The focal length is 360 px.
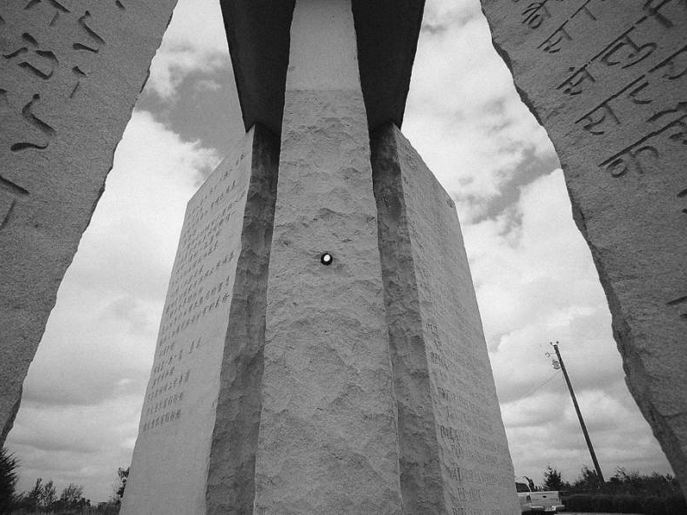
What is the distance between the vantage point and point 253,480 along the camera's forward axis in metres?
2.72

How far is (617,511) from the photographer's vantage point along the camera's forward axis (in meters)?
12.2

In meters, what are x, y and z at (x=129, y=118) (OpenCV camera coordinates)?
(-1.10, -0.71, 1.82)

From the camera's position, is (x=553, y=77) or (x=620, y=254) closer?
(x=620, y=254)

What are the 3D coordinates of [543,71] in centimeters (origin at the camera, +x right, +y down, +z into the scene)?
(115, -107, 216)

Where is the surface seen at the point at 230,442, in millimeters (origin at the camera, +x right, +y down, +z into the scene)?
(-873, 1418, 2749)

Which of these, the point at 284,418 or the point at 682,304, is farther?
the point at 284,418

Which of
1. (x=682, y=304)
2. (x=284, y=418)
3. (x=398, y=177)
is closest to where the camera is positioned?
(x=682, y=304)

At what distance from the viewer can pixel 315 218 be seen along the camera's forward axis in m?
2.56

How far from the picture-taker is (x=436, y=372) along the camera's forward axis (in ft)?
10.6

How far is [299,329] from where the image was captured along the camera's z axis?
7.20 ft

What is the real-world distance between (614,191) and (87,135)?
2.36 metres

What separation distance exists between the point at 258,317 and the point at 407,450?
166 cm

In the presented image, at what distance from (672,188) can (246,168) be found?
3630mm

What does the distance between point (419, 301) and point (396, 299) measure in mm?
213

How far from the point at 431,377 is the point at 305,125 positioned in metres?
2.29

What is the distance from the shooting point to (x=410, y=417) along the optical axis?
9.45 ft

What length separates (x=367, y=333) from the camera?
88.0 inches

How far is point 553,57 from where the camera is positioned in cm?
215

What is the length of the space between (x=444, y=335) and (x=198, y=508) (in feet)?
8.49

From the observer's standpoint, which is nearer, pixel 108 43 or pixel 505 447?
pixel 108 43

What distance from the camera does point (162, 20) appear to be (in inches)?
84.8

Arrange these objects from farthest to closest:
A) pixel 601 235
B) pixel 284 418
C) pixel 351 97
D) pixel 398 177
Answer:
pixel 398 177 > pixel 351 97 > pixel 284 418 > pixel 601 235
